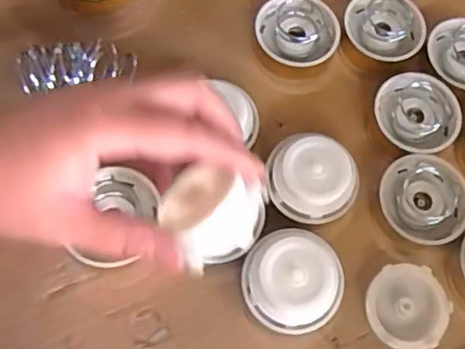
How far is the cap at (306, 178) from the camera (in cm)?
44.5
